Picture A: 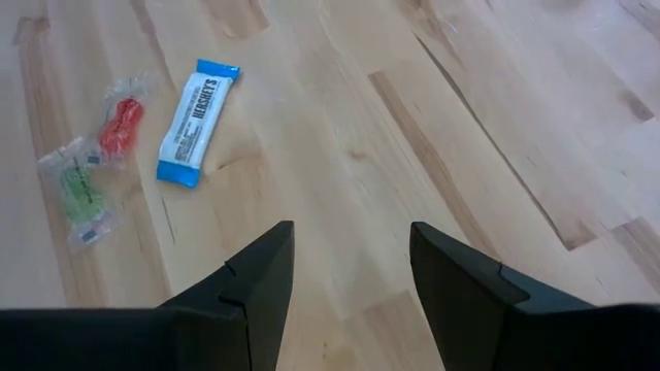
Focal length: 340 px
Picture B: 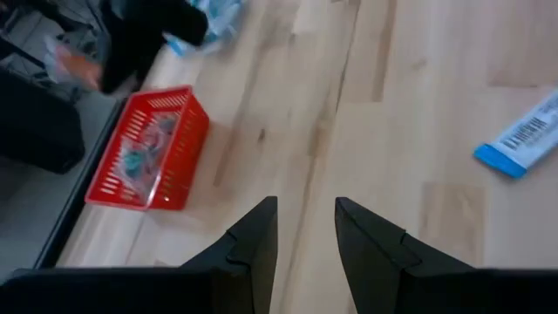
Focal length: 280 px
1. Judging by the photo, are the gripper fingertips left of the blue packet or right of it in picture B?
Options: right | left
left
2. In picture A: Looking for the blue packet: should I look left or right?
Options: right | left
left
